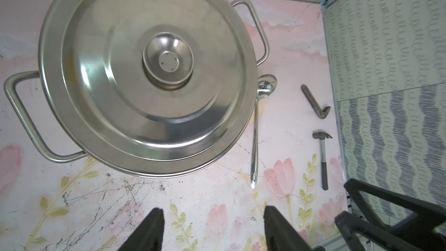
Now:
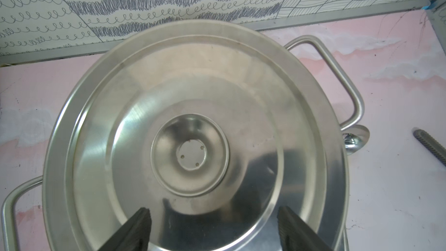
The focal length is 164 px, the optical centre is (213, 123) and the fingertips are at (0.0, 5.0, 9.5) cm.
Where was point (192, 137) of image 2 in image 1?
[169, 51]
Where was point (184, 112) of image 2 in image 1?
[165, 31]
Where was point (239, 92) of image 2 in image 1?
[200, 26]
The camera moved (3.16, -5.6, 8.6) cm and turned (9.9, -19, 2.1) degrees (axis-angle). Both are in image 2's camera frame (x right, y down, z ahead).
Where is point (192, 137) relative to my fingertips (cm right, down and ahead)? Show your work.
Match in image 1: (169, 51)
Lens distortion: small, but non-square pixels can throw off triangulation
Estimated depth ≈ 13.4 cm
Right of the camera = (x - centre x) * depth / focal length = (192 - 213) * 13.4 / 164 = -1.7 cm
Down from the camera = (y - centre y) * depth / focal length = (137 - 123) * 13.4 / 164 = 1.1 cm
From the fingertips = (right, down, depth) - fingertips = (-1.7, 1.1, 13.4) - (0.0, 5.0, 9.5) = (-1.7, -3.9, 3.9) cm
Is that point where the fingertips would close? no
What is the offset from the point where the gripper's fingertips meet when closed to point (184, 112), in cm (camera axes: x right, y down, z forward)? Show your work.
Match in image 1: (165, 31)
Lens distortion: small, but non-square pixels can throw off triangulation
Estimated depth ≈ 13.7 cm
Right of the camera = (x - centre x) * depth / focal length = (184 - 213) * 13.7 / 164 = -2.4 cm
Down from the camera = (y - centre y) * depth / focal length = (112 - 123) * 13.7 / 164 = -0.9 cm
From the fingertips = (right, down, depth) - fingertips = (-2.4, -0.9, 13.7) - (0.0, 5.0, 9.5) = (-2.4, -5.9, 4.2) cm
Is that point where the fingertips would close? no
